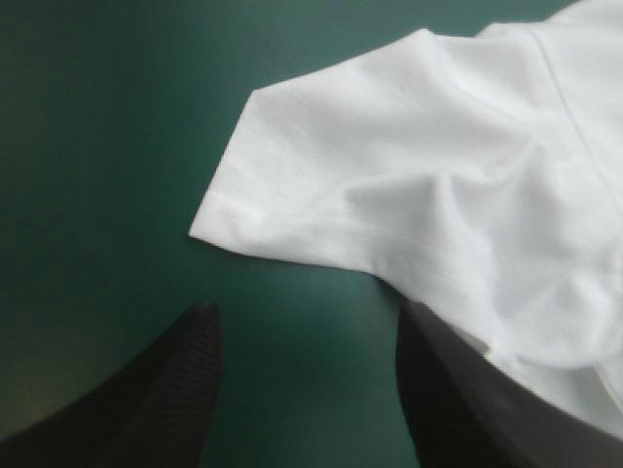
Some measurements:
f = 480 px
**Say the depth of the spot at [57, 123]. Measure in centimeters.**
About 20.2 centimeters

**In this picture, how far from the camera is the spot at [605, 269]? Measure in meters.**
About 0.203 meters

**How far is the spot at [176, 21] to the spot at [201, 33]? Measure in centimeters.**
About 1.2 centimeters

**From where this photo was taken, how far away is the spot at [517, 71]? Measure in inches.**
About 8.5 inches

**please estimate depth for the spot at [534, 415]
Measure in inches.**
About 2.8 inches

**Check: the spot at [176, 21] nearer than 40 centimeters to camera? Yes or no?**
Yes

